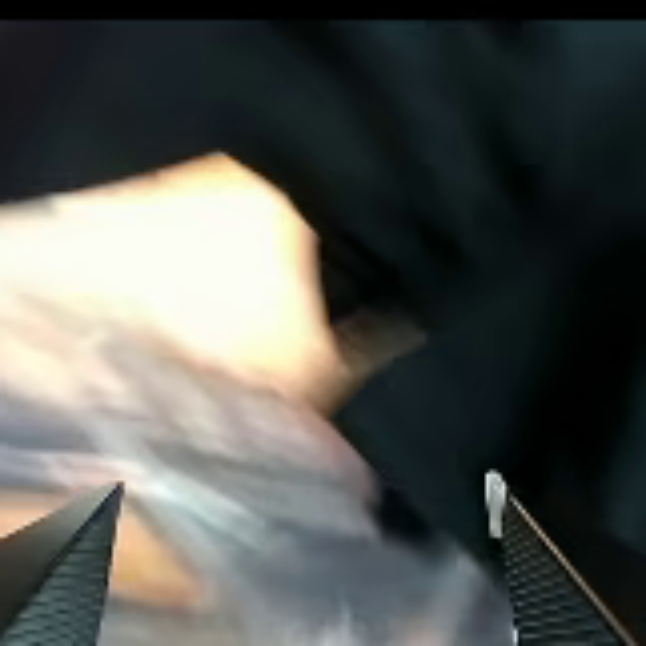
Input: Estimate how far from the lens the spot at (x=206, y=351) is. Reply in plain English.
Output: About 10.8 in from the camera.
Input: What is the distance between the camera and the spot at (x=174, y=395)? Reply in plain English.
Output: The spot at (x=174, y=395) sits about 10.7 in away.
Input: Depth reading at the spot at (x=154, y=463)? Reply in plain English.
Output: 10.8 in from the camera.
